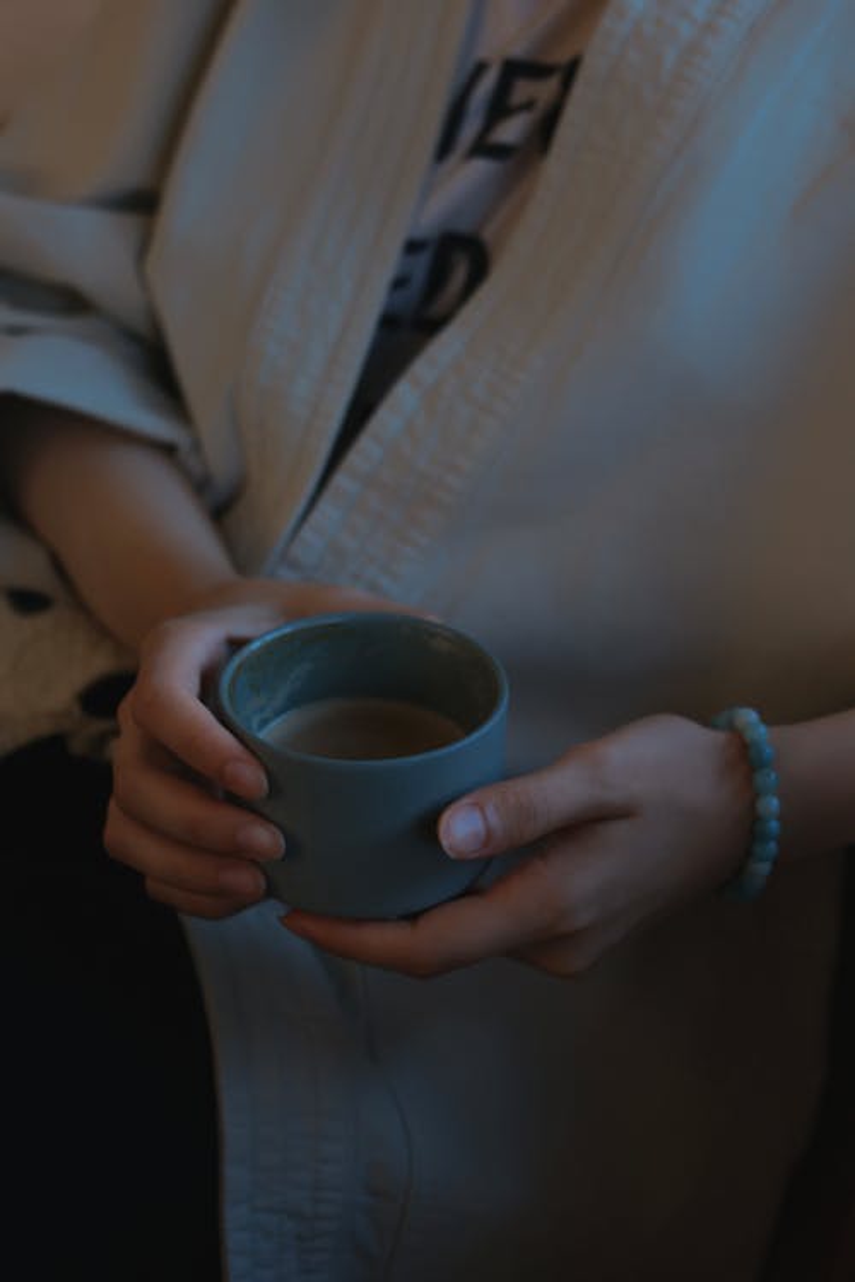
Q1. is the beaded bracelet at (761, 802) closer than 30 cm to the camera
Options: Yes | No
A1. No

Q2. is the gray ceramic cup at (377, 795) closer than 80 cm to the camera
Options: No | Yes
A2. Yes

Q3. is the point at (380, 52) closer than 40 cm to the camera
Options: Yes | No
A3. No

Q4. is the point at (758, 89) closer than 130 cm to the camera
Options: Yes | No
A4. Yes

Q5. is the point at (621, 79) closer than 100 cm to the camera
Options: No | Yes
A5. Yes

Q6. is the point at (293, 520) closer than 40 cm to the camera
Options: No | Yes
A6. No

